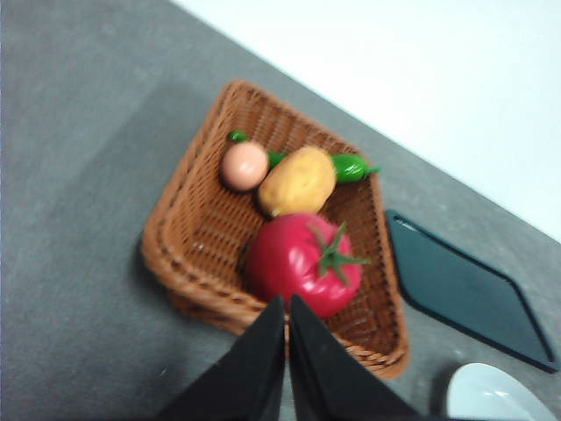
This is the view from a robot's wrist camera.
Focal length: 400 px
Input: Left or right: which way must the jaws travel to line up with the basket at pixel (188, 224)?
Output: Left
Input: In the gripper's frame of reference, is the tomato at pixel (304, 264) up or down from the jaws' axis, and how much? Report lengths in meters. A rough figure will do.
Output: Down by 0.06 meters
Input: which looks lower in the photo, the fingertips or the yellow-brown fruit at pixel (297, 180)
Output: The fingertips
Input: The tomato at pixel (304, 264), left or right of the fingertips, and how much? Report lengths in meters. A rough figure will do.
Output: Right by 0.01 meters
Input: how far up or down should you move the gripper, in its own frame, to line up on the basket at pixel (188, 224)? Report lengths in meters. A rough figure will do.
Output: Down by 0.04 meters
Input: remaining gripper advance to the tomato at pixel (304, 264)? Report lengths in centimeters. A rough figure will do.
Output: About 13 centimeters
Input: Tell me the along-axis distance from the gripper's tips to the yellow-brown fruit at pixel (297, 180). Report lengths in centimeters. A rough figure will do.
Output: About 23 centimeters
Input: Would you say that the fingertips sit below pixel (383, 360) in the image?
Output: No
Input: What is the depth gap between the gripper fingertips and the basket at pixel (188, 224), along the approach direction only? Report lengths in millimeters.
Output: About 173 millimeters
